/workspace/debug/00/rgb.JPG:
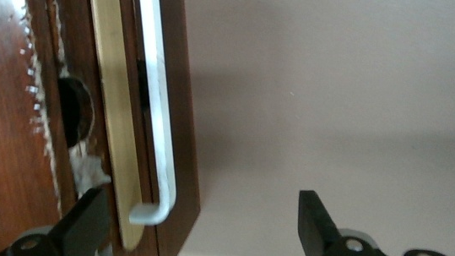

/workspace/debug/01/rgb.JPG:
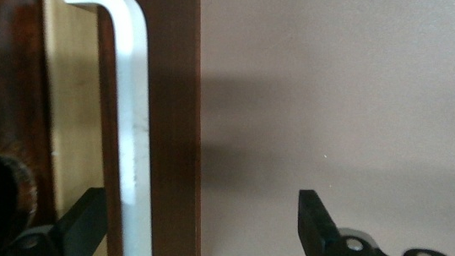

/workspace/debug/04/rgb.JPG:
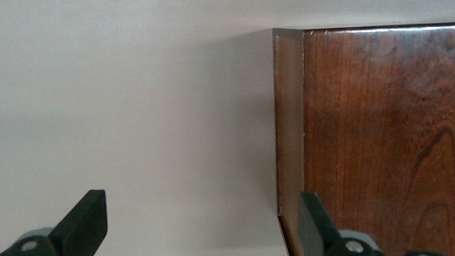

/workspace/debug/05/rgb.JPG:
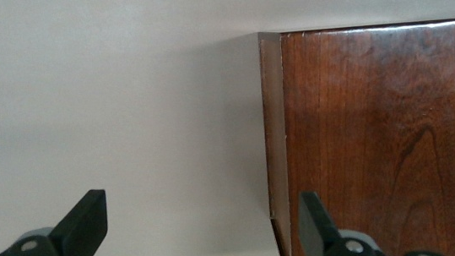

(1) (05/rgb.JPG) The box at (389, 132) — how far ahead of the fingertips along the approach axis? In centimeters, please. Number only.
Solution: 19.8
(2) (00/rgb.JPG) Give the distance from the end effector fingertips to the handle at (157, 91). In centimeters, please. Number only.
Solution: 7.2
